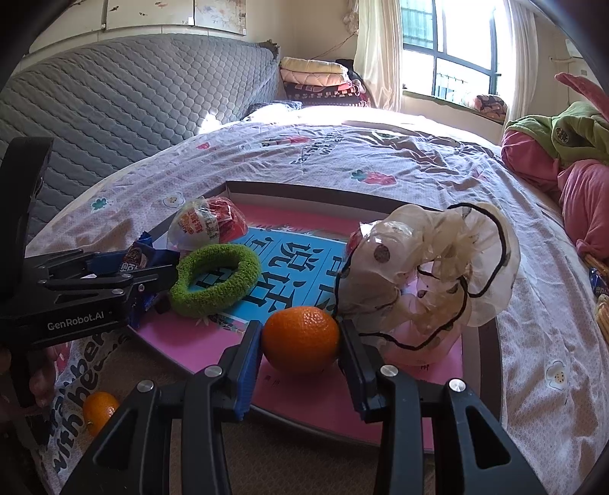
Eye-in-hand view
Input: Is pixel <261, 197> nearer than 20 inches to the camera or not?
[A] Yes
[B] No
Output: A
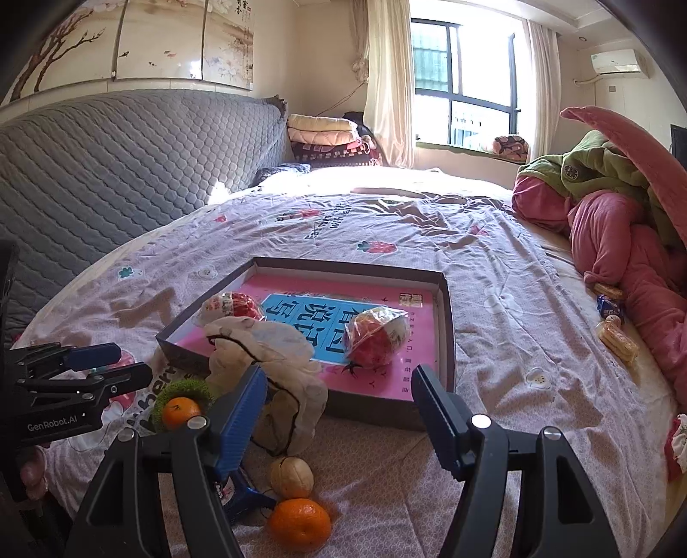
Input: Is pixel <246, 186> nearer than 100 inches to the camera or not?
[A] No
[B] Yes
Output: B
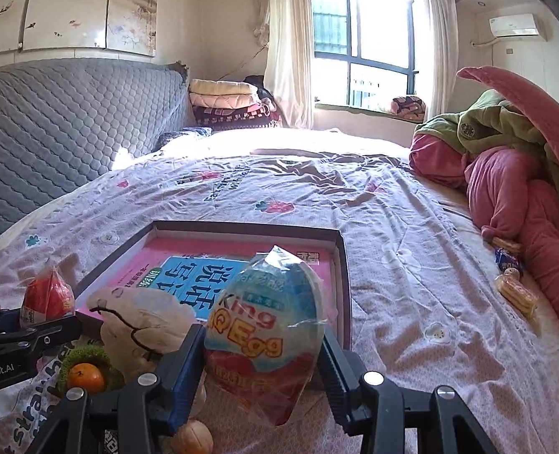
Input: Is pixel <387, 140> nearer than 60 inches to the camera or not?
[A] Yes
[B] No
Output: B
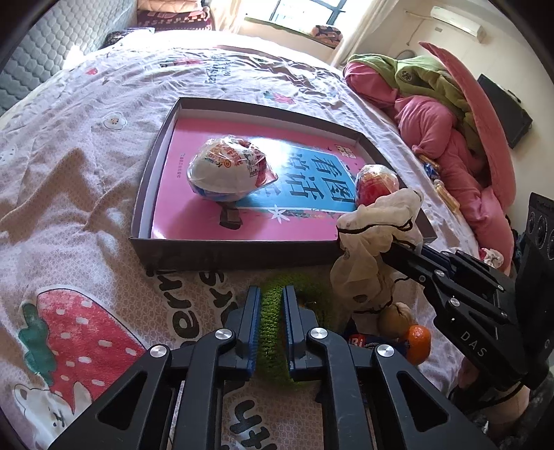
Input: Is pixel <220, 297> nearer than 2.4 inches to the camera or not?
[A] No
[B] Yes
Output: A
